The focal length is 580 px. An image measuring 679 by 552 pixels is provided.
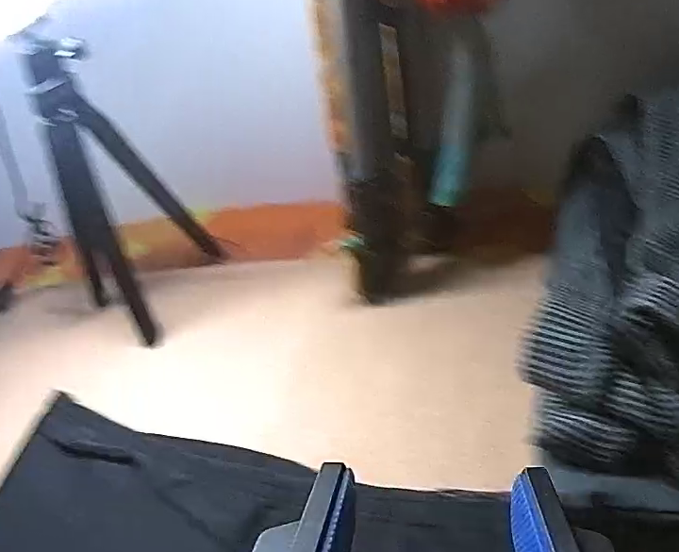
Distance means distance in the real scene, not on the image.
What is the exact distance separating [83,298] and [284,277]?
0.647 ft

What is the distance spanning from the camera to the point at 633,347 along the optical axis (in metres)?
0.16

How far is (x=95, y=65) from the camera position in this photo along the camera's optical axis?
370mm

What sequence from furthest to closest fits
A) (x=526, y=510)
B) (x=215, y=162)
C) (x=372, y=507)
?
(x=215, y=162)
(x=372, y=507)
(x=526, y=510)

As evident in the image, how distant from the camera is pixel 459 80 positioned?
29.1cm

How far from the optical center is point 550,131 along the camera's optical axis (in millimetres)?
369

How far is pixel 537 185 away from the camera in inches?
15.49

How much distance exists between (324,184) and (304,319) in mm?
126

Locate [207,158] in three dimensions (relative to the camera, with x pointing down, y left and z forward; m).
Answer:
(-0.087, 0.098, 0.420)

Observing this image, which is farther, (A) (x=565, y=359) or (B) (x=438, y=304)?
(B) (x=438, y=304)

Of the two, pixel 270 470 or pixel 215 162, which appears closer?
pixel 270 470

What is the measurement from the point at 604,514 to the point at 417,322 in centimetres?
17.4

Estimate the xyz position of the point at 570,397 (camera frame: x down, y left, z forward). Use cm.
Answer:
(3.8, -7.2, 16.9)

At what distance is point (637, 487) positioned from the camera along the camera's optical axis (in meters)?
0.16

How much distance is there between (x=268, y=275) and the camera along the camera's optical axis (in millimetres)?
398

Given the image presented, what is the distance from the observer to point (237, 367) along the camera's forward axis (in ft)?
1.10

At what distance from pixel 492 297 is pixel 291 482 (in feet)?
0.51

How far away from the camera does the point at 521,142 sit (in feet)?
1.24

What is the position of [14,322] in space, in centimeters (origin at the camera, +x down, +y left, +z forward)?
(3.5, 30.0, 47.4)

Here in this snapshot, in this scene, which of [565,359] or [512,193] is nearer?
[565,359]

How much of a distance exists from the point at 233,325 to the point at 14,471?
165 mm

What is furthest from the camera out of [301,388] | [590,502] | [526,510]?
[301,388]

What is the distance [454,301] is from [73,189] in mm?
257
